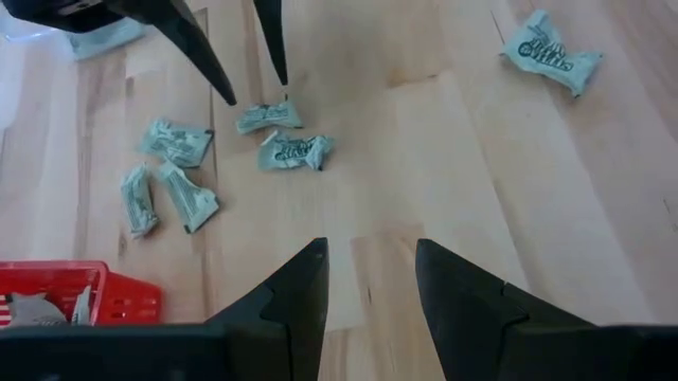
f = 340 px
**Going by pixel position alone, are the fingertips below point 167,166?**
Yes.

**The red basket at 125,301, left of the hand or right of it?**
Left, judging by the image.

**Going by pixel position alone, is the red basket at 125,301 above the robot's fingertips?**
No.

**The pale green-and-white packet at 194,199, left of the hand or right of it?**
Left, judging by the image.

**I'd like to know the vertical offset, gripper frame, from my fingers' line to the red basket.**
A correction of 0.069 m down.

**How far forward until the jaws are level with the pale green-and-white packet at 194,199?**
Something like 0.126 m.

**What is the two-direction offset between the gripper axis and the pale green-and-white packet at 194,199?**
Move 0.114 m left and 0.030 m down.

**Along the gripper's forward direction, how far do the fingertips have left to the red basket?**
Close to 0.065 m.

